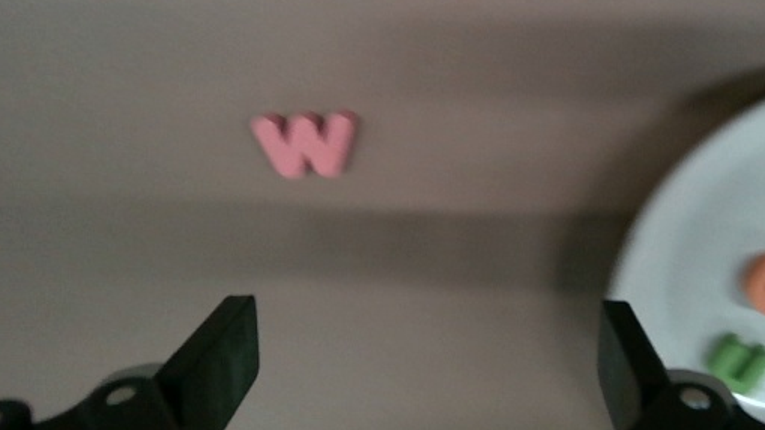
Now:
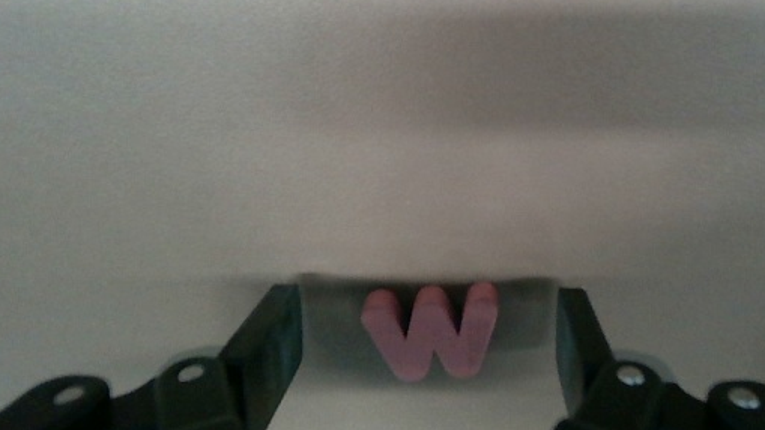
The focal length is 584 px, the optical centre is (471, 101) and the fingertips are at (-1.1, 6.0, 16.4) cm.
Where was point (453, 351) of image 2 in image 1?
[319, 153]
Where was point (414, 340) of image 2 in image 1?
[291, 144]
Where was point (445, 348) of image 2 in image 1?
[315, 152]
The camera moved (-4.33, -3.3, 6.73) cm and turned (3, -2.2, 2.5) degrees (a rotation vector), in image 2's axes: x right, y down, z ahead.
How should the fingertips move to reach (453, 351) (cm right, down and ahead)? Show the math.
Match in image 1: (319, 153)
Lens distortion: small
With the camera's turn undone = (319, 153) rotated by (-3, 2.2, -2.5) degrees = (345, 189)
Parallax in y = 189 - 351 = -162 px
Pixels from centre = 189 - 101 = 88 px
Depth = (focal length × move down - pixels from centre × move ahead) / parallax = (584 × (-3.3) - 88 × 6.73) / (-162) = (-1927.2 - 592.24) / (-162) = -2519.44 / (-162) = 15.6 cm
Right of the camera = (x - centre x) × depth / focal length = (453 - 471) × 15.6 / 584 = -0.5 cm
Down from the camera = (y - centre y) × depth / focal length = (351 - 101) × 15.6 / 584 = 6.7 cm
From the fingertips = (right, down, depth) - fingertips = (-0.5, 6.7, 15.6) - (-1.1, 6.0, 16.4) = (0.6, 0.7, -0.8) cm
Between the fingers? yes
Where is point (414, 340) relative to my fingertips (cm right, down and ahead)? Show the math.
Match in image 1: (291, 144)
Lens distortion: small
With the camera's turn undone = (291, 144) rotated by (-3, 2.2, -2.5) degrees = (317, 182)
Parallax in y = 182 - 340 = -158 px
Pixels from centre = 182 - 101 = 81 px
Depth = (focal length × move down - pixels from centre × move ahead) / parallax = (584 × (-3.3) - 81 × 6.73) / (-158) = (-1927.2 - 545.13) / (-158) = -2472.33 / (-158) = 15.6 cm
Right of the camera = (x - centre x) × depth / focal length = (414 - 471) × 15.6 / 584 = -1.5 cm
Down from the camera = (y - centre y) × depth / focal length = (340 - 101) × 15.6 / 584 = 6.4 cm
From the fingertips = (right, down, depth) - fingertips = (-1.5, 6.4, 15.6) - (-1.1, 6.0, 16.4) = (-0.4, 0.4, -0.8) cm
Between the fingers? yes
